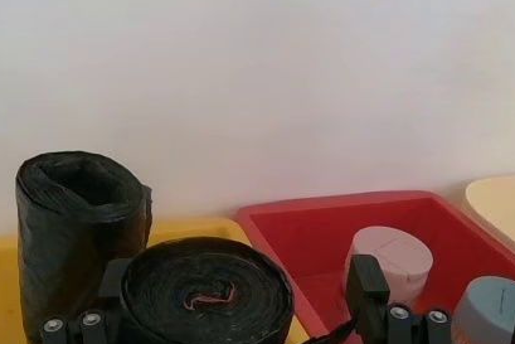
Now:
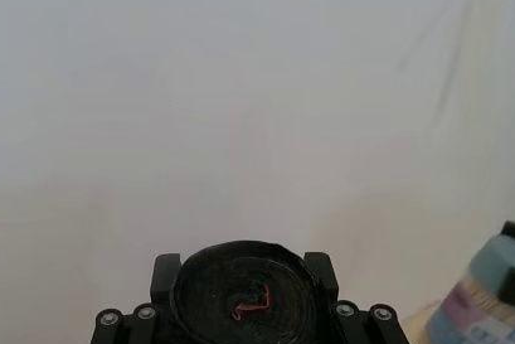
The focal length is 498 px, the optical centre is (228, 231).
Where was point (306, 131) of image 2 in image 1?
out of view
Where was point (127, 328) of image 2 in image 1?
on the gripper
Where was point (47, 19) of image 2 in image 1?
out of view
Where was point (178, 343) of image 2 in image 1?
moved
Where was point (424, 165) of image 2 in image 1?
out of view
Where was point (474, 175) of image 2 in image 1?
out of view
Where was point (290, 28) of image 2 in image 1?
out of view
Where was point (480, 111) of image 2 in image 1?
out of view
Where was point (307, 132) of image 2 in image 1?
out of view
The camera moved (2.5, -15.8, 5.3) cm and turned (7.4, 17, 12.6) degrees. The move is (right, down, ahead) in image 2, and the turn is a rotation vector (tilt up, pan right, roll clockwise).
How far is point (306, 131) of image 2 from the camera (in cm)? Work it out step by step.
In image 1: out of view, so can't triangulate
Depth by eye ≈ 35.5 cm
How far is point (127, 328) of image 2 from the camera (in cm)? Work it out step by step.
In image 1: it moves with the camera, so can't triangulate
Depth by eye ≈ 15.3 cm
